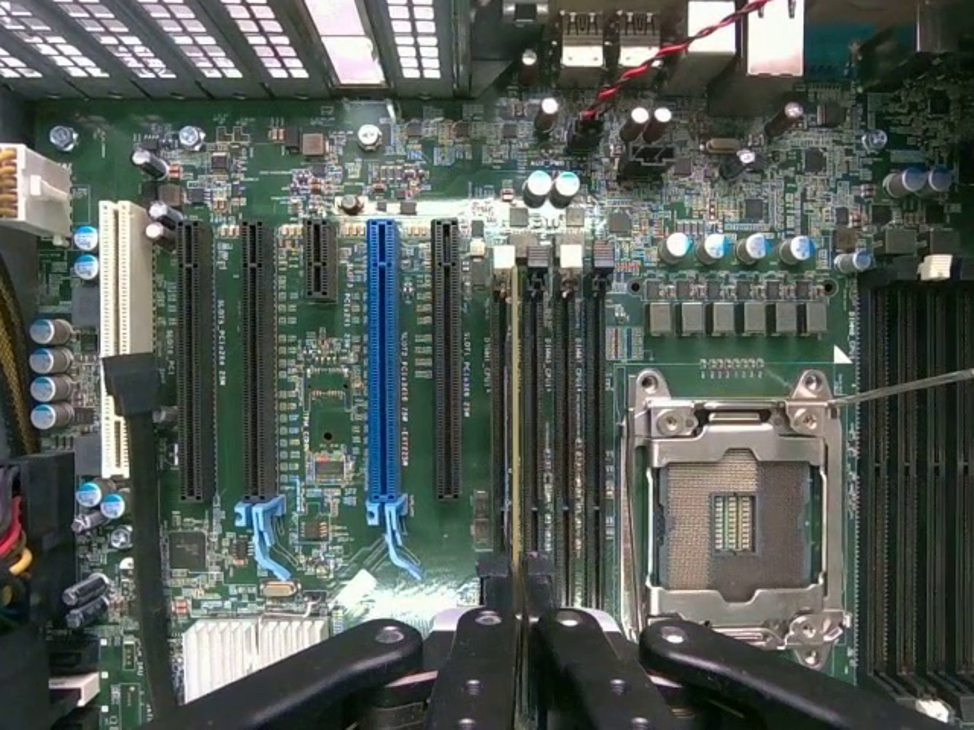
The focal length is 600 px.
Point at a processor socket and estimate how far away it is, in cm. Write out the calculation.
Position in the image: (741, 478)
Edge pixels: (646, 519), (842, 517)
Span in pixels = √((842 − 646)² + (519 − 517)²) = 196 px
Physical span ≈ 6.8 cm
Depth = focal length × physical span ÷ span in pixels = 600 × 6.8 ÷ 196 = 20.8 cm
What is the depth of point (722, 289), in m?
0.201
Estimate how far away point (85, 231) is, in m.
0.188
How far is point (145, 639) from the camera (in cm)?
19.0
